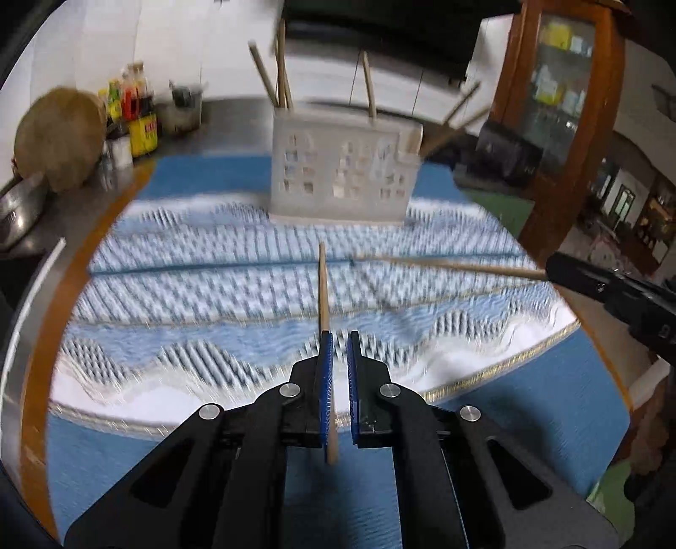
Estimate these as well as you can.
The distance separating the wooden chopstick located at (323, 292) and the white slotted utensil holder located at (342, 173) is roughly 14.4 centimeters.
Seen from the camera, pixel (195, 254) lies at a depth of 25.9 centimeters.
By my estimate, the wooden chopstick located at (323, 292) is 25.2 centimeters from the camera.
The nearer to the camera, of pixel (293, 404) and the white slotted utensil holder located at (342, 173), is pixel (293, 404).
